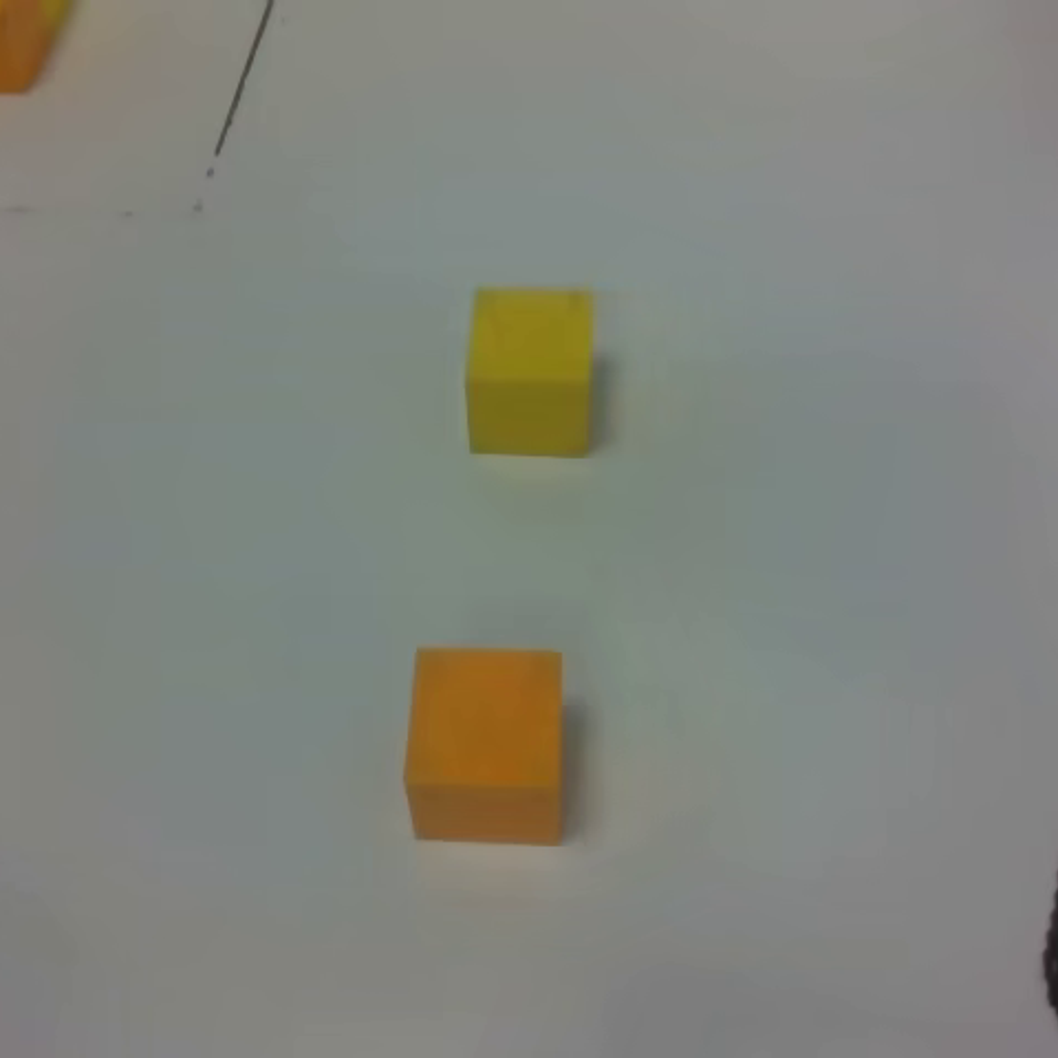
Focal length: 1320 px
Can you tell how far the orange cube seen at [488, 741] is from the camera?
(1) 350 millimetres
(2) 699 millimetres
1

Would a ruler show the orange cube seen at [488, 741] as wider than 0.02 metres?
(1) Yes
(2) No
1

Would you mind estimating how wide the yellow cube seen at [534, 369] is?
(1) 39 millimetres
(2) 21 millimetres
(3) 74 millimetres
1

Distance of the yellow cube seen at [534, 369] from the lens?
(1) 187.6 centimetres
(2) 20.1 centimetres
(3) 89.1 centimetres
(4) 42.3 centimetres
4

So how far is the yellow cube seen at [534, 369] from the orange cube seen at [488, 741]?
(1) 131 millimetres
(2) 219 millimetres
1

